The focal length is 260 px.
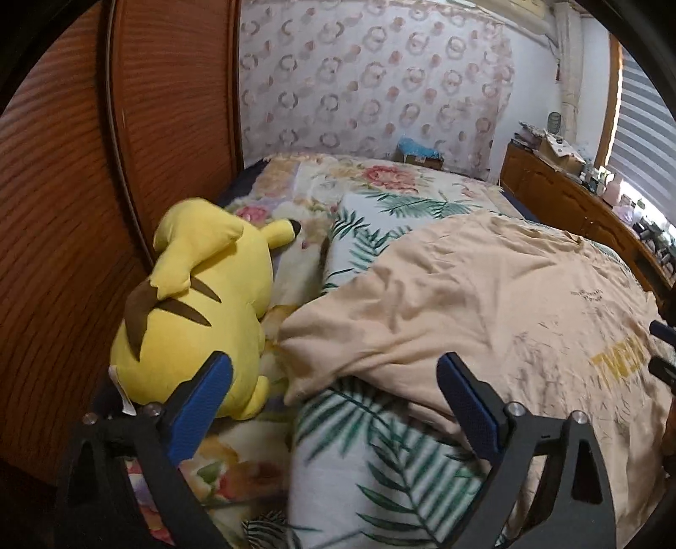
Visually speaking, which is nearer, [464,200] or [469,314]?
[469,314]

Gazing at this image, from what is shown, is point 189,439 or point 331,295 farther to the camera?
point 331,295

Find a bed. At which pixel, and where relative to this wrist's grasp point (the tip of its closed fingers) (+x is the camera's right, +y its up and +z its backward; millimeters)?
(372, 477), offset (20, -72, 20)

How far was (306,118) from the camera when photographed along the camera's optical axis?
1715 millimetres

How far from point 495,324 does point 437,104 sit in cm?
210.4

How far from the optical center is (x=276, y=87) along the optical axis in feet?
5.035

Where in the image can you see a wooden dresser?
(565,207)

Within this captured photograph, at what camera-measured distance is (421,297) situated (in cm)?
19.5

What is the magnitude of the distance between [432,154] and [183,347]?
2.052 m

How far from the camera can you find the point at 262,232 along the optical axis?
526mm

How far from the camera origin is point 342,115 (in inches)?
66.99

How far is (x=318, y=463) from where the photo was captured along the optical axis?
0.116 meters

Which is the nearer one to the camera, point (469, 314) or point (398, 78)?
point (469, 314)

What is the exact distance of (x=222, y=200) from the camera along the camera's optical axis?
793 millimetres

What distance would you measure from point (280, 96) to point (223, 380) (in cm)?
210.8

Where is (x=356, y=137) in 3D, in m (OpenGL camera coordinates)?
(0.166, 1.129, -1.820)

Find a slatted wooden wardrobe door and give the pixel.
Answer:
(64,211)

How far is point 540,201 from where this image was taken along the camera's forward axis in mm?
1437

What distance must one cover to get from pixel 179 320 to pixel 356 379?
9.27 inches

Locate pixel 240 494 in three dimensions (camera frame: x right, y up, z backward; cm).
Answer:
(-12.4, -27.8, -23.5)
